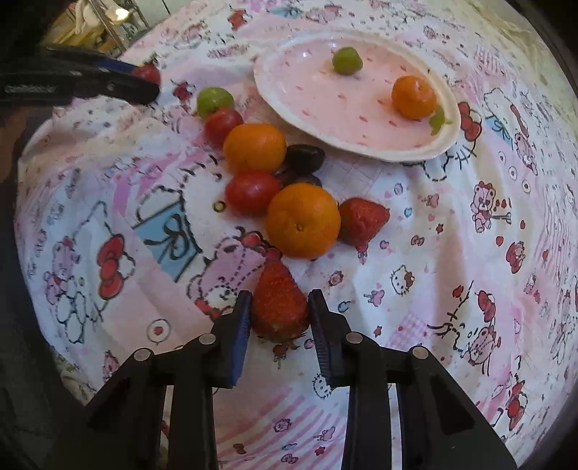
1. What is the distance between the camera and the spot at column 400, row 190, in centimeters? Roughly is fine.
About 14 cm from the camera.
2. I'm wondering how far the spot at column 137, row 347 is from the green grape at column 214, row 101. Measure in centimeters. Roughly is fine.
roughly 19 cm
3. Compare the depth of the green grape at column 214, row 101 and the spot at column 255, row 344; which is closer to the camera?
The spot at column 255, row 344 is closer to the camera.
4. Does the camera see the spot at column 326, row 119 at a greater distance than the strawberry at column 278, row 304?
Yes.
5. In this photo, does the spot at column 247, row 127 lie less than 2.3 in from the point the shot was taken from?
No.
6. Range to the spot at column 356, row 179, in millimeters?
It's about 148 mm away.
